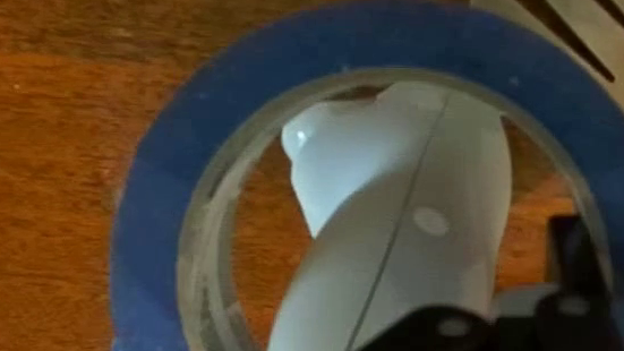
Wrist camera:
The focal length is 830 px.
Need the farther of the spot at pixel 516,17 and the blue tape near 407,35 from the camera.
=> The spot at pixel 516,17
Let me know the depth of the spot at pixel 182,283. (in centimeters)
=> 16.5 centimeters
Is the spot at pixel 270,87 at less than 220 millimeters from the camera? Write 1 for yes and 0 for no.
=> 1
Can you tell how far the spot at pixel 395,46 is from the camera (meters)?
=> 0.150 meters
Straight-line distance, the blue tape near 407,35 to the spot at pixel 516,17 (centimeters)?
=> 7.2 centimeters
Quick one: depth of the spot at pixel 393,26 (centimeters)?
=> 15.0 centimeters
